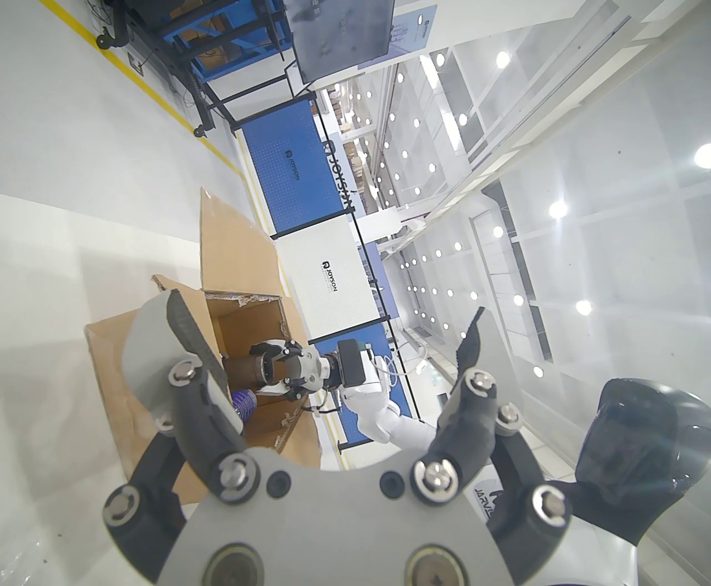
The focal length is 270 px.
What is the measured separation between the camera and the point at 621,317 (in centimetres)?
346.3

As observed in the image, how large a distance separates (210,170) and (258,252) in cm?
234.9

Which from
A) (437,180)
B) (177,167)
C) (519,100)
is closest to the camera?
(177,167)

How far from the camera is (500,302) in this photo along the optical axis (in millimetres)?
5498

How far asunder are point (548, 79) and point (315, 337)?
4595 mm

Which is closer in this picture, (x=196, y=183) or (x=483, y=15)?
(x=196, y=183)

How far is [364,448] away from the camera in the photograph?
3.433 metres

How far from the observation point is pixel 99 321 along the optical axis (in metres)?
0.322

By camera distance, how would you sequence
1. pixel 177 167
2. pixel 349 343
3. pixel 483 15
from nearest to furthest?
pixel 349 343
pixel 177 167
pixel 483 15

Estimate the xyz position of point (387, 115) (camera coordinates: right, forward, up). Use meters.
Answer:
(1.080, 5.843, 4.102)

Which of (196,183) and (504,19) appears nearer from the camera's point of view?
(196,183)

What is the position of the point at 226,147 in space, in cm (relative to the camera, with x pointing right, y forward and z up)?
(-124.3, 285.0, 164.8)

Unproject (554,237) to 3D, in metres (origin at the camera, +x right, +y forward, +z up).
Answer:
(3.459, 4.140, 0.967)

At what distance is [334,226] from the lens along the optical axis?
317.5 centimetres

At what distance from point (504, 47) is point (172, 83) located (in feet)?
14.248

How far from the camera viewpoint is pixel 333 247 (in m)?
3.208

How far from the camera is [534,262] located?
4.562 m

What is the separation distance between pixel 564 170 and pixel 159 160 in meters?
5.076

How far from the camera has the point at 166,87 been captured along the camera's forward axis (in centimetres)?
189.7

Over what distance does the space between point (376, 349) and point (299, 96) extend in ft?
10.160

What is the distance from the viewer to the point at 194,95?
2032mm

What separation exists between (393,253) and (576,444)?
525.5cm

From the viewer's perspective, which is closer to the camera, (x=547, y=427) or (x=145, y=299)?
(x=145, y=299)
